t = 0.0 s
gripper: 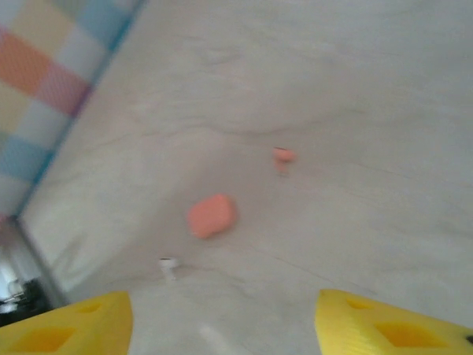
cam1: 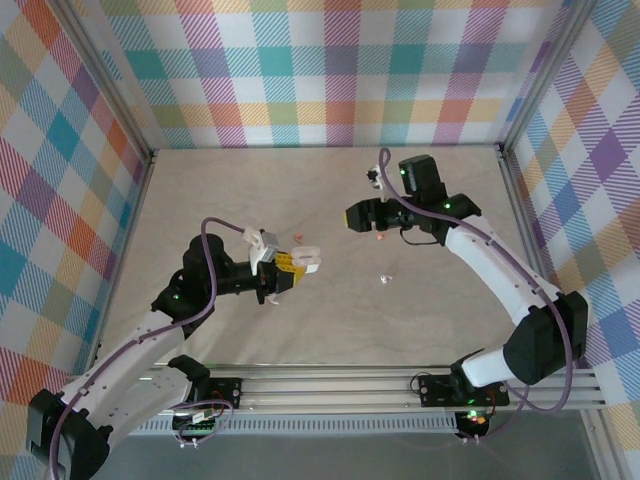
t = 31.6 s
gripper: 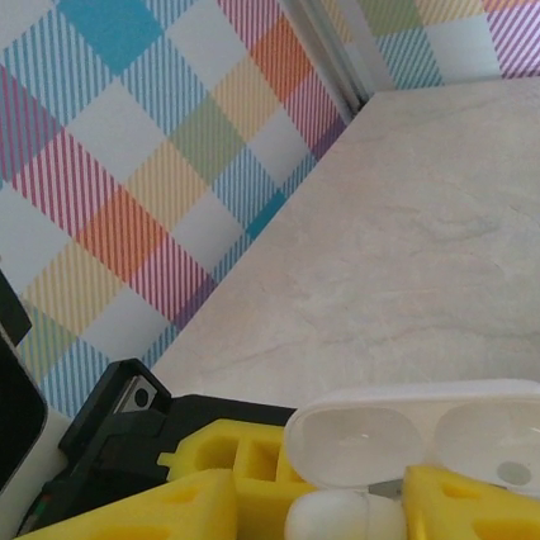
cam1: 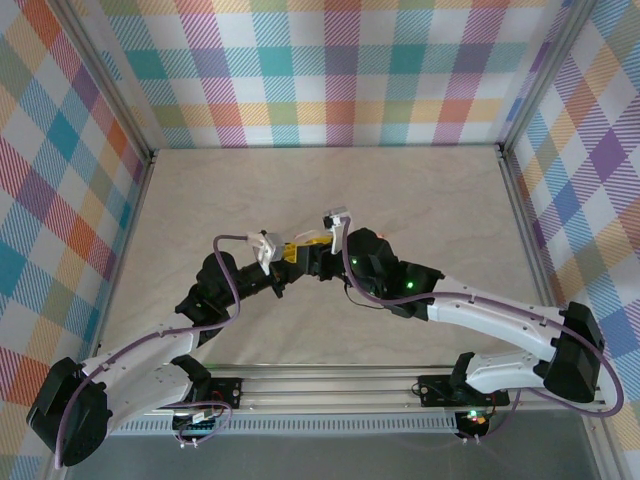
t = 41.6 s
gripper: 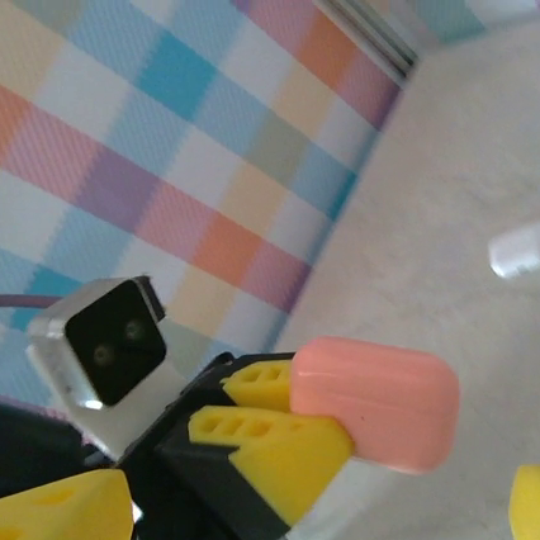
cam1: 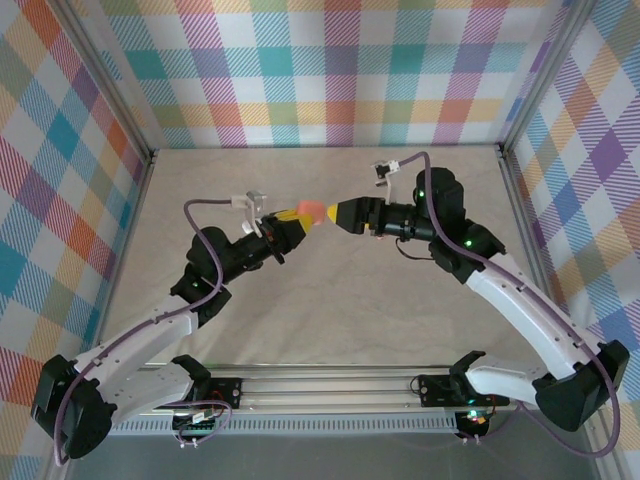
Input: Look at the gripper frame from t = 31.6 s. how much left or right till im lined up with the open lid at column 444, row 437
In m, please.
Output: Lining my fingers up with the open lid at column 444, row 437 takes a sideways move of 0.024 metres to the right.
